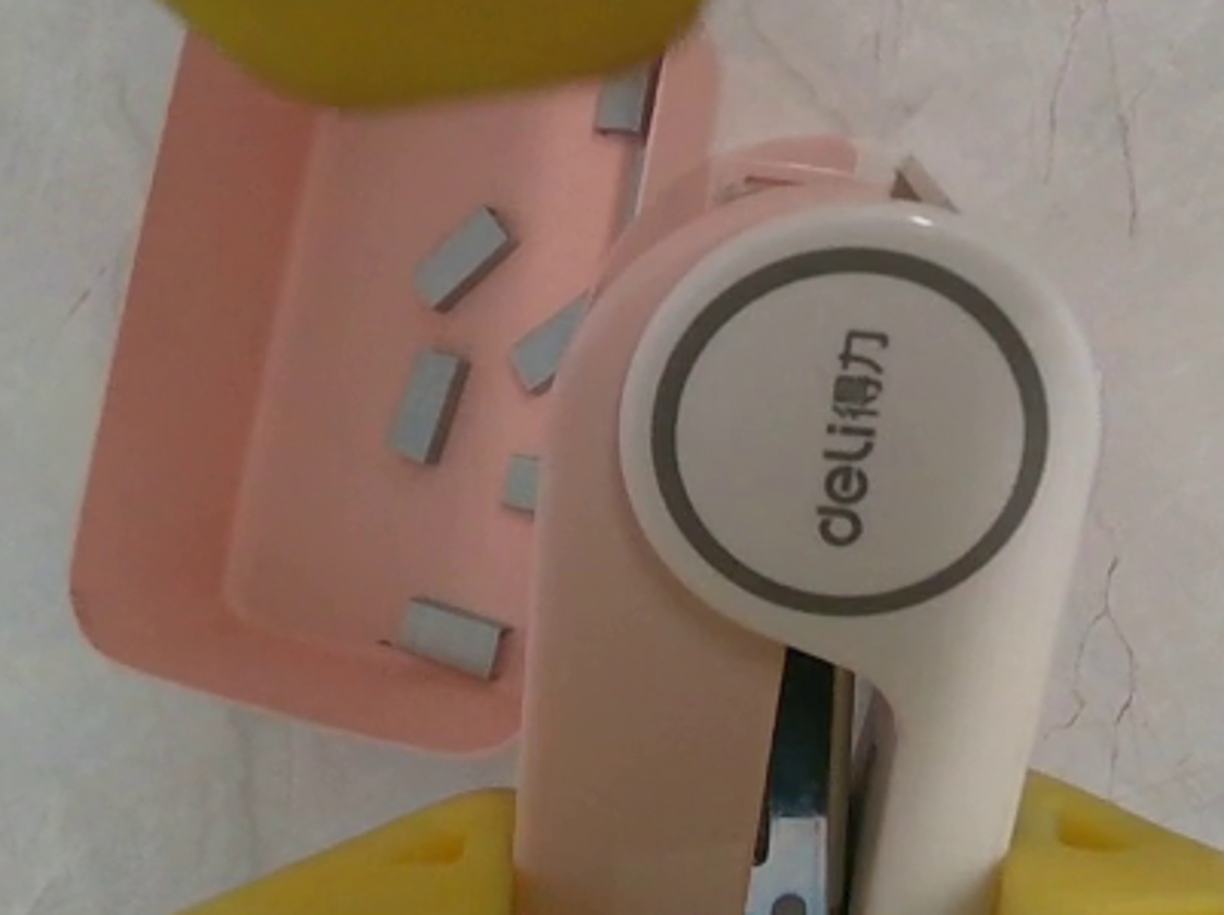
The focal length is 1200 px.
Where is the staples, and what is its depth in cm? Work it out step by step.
Position in the image: (468, 257)
Edge pixels: (423, 296), (503, 221)
Apparent size = sqrt((503 - 423)**2 + (296 - 221)**2) = 110 px
Real size ~ 2.8 cm
Depth = focal length * real size / apparent size = 1200 * 2.8 / 110 = 30.5 cm
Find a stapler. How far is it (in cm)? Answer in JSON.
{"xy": [831, 413], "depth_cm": 6.3}
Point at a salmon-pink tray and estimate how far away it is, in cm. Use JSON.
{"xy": [160, 431], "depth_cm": 29.3}
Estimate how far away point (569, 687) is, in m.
0.073
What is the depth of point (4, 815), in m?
0.330
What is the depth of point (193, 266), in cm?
29.7
